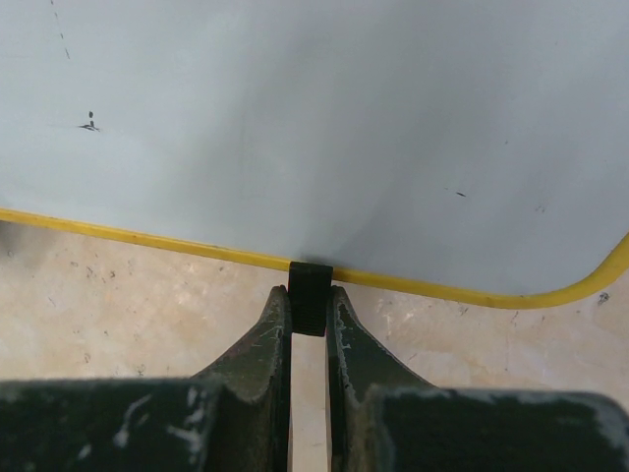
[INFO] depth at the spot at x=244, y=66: 9.4 cm
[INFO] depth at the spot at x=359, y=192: 11.3 cm
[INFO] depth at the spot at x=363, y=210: 11.8 cm
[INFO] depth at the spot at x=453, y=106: 9.3 cm
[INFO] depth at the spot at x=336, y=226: 12.4 cm
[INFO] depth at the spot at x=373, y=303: 17.9 cm
